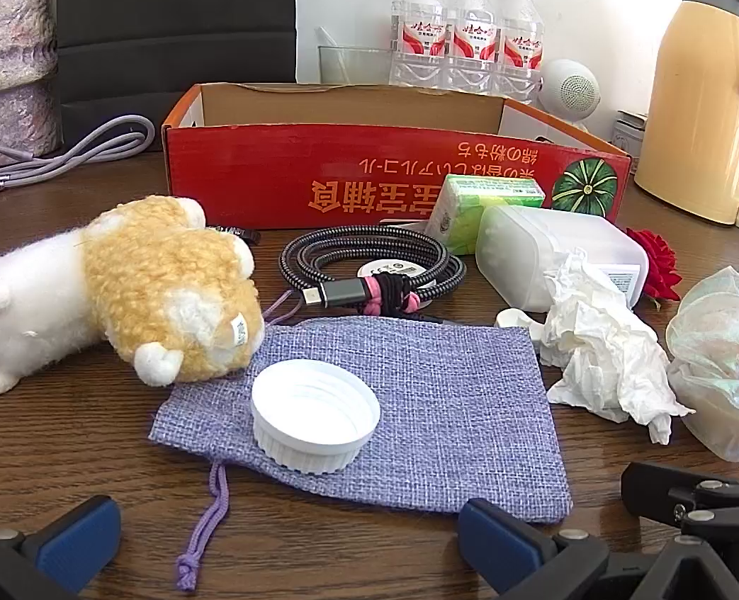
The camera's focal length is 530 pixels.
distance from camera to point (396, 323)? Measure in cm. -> About 22.9 centimetres
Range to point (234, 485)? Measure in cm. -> About 15.8 centimetres
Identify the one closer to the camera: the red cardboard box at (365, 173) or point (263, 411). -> Point (263, 411)
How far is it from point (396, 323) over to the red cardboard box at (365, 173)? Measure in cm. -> About 13.4 centimetres
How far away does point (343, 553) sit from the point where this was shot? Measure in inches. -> About 5.6 inches
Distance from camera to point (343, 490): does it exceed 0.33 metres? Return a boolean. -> False
